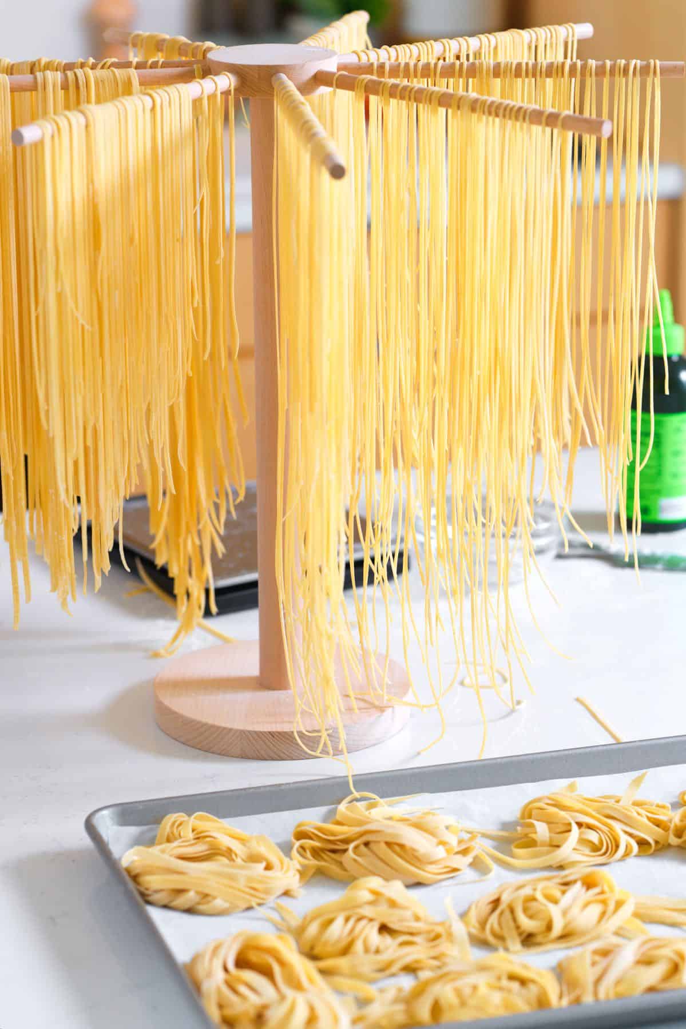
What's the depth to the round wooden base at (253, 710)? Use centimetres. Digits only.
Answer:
124.4
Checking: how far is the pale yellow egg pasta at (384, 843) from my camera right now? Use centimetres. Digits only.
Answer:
107.8
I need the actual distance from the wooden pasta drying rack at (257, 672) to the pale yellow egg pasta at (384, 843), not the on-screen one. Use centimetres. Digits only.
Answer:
24.0
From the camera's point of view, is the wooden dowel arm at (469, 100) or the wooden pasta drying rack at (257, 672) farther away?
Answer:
wooden pasta drying rack
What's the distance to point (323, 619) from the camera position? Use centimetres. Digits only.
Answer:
112.4
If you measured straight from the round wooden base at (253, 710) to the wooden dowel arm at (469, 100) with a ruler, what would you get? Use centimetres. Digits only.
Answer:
41.0
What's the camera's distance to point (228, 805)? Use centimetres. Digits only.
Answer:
112.3
